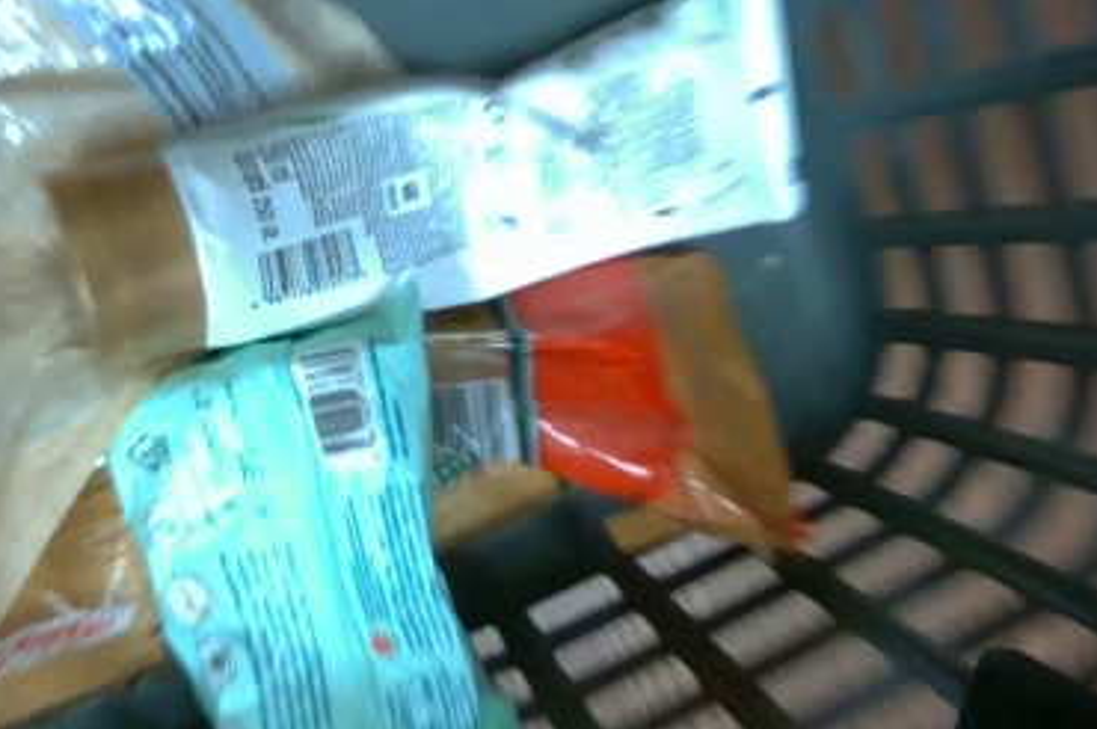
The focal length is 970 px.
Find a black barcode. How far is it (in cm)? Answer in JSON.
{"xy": [312, 265], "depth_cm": 22.7}
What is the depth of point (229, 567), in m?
0.233
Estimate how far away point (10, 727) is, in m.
0.270
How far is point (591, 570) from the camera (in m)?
0.284
